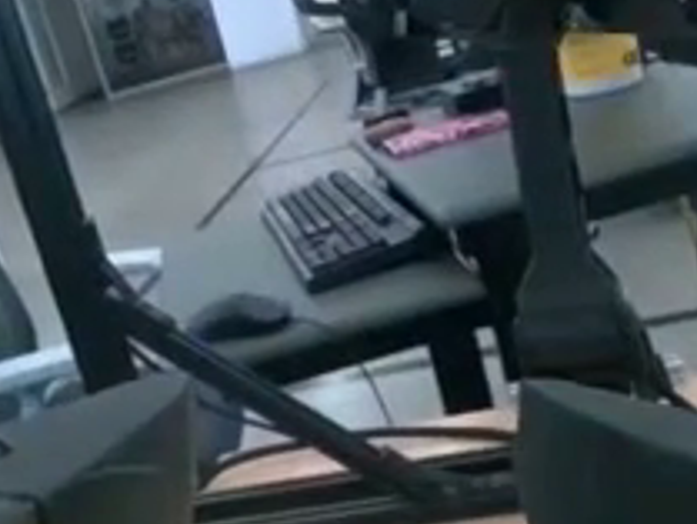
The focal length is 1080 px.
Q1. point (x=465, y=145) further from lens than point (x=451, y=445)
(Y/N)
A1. Y

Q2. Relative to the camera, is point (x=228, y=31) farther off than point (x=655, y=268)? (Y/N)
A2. Y

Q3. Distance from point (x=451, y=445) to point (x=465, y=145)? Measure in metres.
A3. 0.56

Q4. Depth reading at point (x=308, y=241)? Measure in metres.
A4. 1.33

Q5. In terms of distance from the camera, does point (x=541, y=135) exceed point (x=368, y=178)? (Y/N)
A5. N

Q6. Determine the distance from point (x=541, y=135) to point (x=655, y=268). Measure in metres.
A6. 2.67

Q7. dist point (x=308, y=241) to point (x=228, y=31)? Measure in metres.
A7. 3.98

